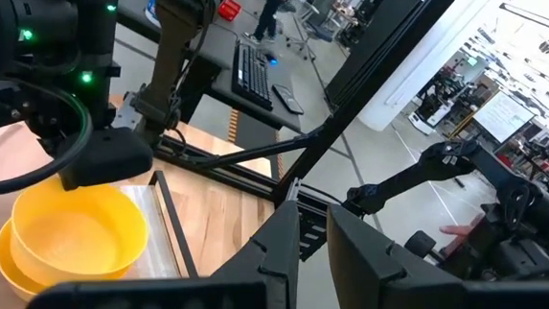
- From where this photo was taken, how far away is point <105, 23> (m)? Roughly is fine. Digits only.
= 0.25
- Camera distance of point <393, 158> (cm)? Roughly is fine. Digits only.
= 415
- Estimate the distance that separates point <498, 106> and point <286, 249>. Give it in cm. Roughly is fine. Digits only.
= 555
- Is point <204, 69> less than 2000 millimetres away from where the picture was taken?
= Yes.
